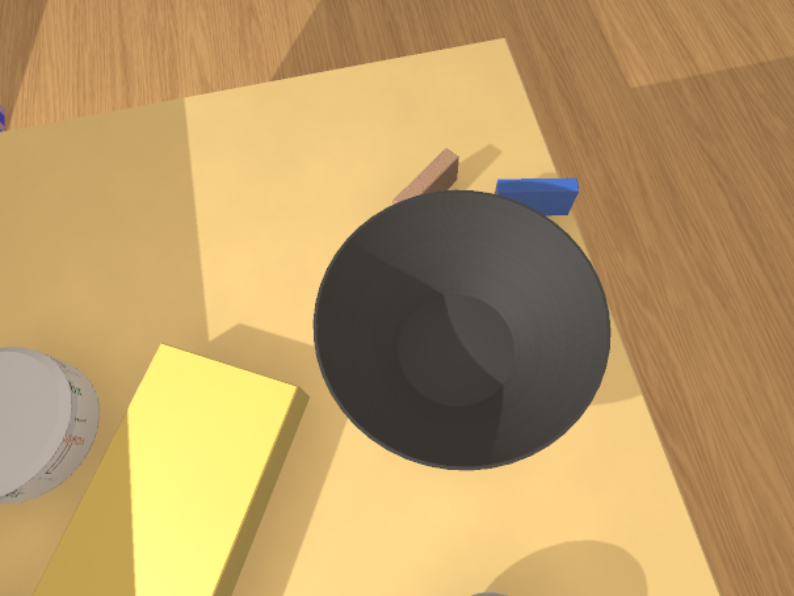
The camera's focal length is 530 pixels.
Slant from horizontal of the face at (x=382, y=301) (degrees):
53°
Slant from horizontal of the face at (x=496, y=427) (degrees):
54°
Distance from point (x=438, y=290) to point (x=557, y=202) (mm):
100mm
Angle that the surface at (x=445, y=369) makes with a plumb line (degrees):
90°
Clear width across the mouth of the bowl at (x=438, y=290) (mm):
151mm
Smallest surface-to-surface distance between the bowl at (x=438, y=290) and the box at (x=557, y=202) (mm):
38mm
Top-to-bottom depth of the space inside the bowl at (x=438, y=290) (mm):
57mm
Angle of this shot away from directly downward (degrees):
22°
